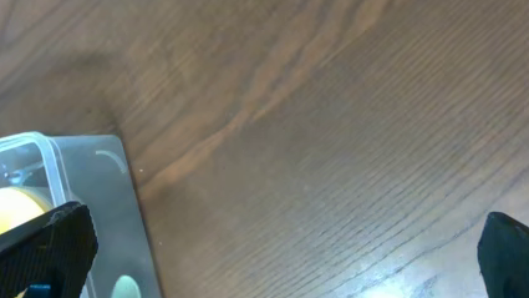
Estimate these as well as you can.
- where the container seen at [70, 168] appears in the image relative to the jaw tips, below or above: Above
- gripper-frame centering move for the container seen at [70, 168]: Left: 16 cm / down: 11 cm
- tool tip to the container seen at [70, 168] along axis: 18 cm
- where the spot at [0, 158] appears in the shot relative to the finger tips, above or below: Above
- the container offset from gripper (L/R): Left: 16 cm
